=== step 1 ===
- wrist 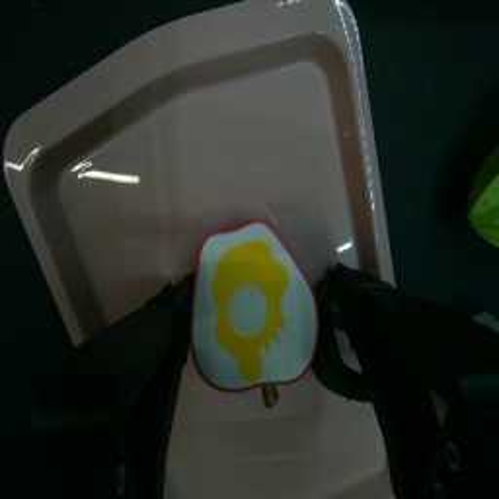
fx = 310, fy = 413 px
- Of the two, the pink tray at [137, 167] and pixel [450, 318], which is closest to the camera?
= pixel [450, 318]
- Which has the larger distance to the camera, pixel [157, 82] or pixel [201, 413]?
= pixel [201, 413]
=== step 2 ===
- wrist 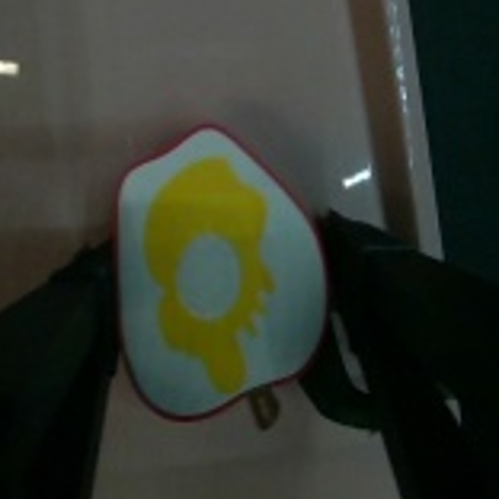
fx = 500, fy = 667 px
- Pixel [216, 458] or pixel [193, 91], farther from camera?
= pixel [216, 458]
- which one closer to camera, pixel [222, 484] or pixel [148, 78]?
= pixel [148, 78]
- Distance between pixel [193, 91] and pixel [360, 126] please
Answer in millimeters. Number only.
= 52
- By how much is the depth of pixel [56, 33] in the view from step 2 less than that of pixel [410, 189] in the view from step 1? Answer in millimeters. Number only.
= 28
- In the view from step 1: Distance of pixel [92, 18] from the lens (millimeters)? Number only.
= 130
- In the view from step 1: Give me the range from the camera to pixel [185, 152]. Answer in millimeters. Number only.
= 142
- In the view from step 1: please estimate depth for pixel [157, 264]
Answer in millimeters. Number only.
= 149
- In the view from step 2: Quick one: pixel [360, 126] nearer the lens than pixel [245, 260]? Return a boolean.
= false
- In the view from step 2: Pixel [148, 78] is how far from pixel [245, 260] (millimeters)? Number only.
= 49
